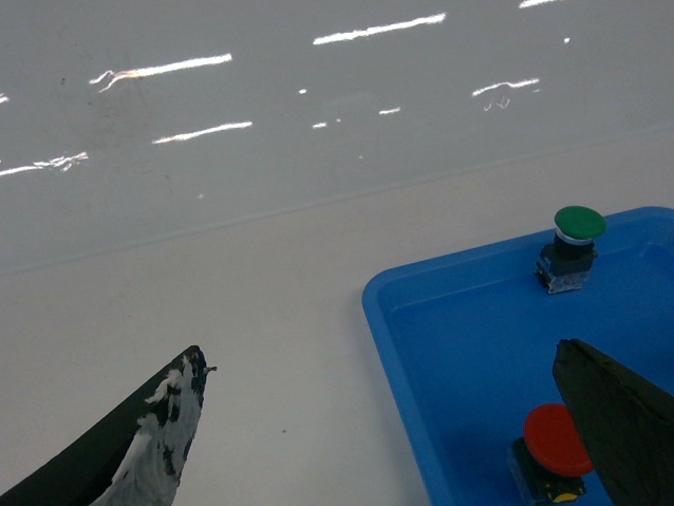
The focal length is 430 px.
How far is the spot at pixel (68, 389) from where the picture was taken?
Answer:
14.7 in.
I want to know how far the green button @ (579, 223) is from the camera.
Answer:
13.1 in.
What distance separates the green button @ (579, 223) from the spot at pixel (180, 110)?
Answer:
16.4 in.
Tell me: the spot at pixel (180, 110) or the spot at pixel (429, 335), which is nearer the camera?
Answer:
The spot at pixel (429, 335).
Estimate depth: the spot at pixel (238, 183).
Answer:
20.3 in.
